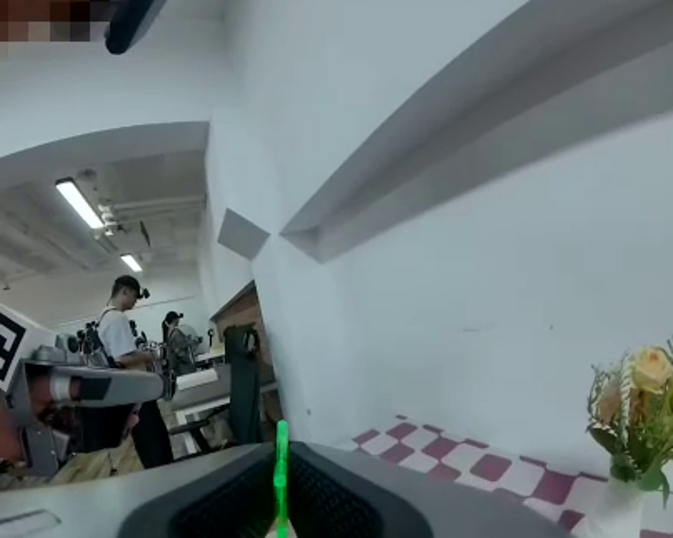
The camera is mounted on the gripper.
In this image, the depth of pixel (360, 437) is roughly 63.8 centimeters.
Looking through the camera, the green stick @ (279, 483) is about 7.9 centimeters away.
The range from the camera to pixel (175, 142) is 113.0 centimeters.
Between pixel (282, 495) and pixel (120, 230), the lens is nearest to pixel (282, 495).
